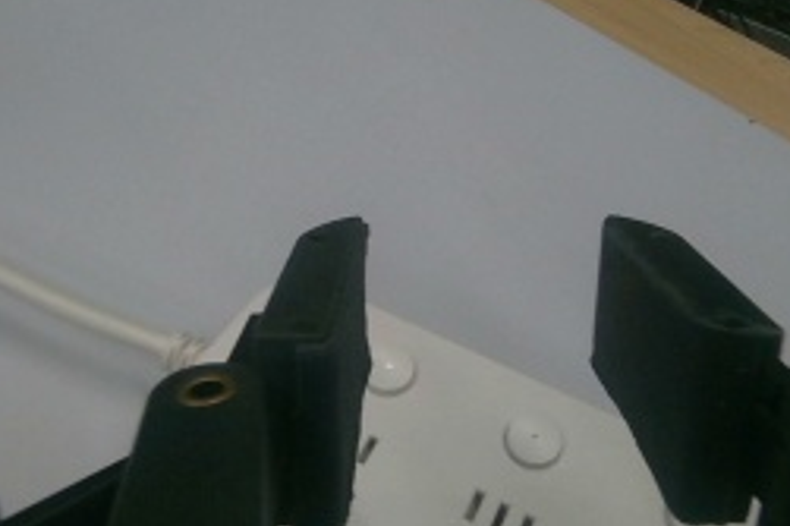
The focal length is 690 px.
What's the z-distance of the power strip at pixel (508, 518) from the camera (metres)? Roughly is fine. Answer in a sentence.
The depth of the power strip at pixel (508, 518) is 0.16 m.
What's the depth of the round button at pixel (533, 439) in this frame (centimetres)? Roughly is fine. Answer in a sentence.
Measured from the camera, the round button at pixel (533, 439) is 17 cm away.
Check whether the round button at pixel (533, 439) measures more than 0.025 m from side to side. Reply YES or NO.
NO
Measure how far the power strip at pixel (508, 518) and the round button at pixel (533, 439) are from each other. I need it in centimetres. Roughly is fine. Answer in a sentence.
The estimated distance from the round button at pixel (533, 439) to the power strip at pixel (508, 518) is 2 cm.
